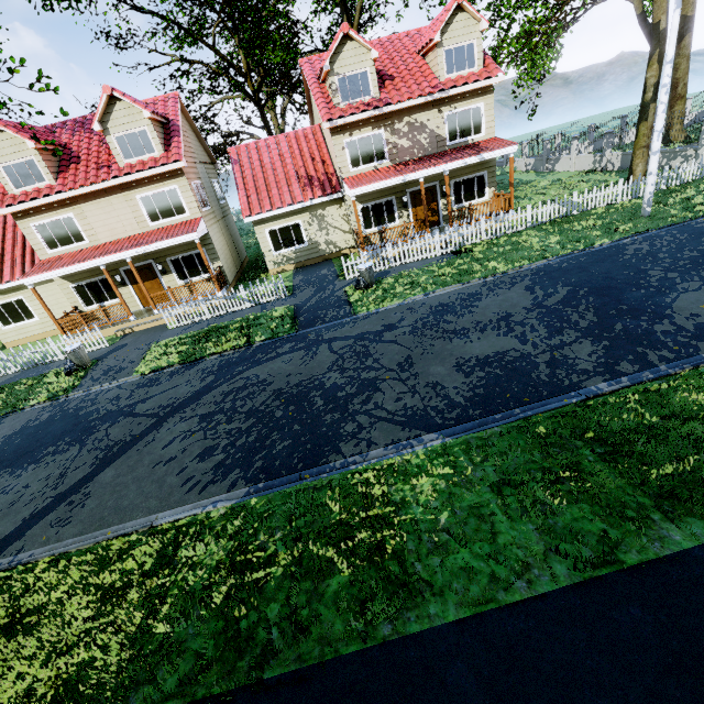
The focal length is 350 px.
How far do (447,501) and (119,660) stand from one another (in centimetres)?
482

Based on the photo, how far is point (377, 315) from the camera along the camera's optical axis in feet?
40.4

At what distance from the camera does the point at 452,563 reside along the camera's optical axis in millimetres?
4535

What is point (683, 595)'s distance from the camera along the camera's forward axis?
3.73 metres

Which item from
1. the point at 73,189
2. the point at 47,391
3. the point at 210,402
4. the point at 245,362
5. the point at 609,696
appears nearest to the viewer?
the point at 609,696

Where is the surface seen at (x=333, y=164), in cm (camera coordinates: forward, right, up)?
(1864, -96, 993)

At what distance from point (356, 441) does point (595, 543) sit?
13.3 feet

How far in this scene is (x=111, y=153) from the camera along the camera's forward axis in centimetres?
1634

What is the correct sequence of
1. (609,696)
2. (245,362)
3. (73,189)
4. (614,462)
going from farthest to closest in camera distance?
(73,189), (245,362), (614,462), (609,696)

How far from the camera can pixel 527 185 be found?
25141mm

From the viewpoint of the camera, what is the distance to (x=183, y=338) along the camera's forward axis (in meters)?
14.6

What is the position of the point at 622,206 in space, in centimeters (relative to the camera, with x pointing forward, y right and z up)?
(1591, 1220, 659)

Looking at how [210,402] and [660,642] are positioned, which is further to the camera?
[210,402]

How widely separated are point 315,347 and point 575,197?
14272 mm

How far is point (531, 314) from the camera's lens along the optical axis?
32.3ft

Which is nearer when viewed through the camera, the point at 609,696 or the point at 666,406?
the point at 609,696

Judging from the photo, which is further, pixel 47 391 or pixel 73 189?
pixel 73 189

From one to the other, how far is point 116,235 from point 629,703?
2157cm

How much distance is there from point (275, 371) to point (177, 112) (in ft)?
50.4

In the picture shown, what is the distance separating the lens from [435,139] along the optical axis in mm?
17297

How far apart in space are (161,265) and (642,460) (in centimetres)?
1966

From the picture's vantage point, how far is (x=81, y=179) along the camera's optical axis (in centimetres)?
1564

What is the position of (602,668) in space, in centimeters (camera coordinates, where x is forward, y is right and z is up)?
(340, 242, -306)
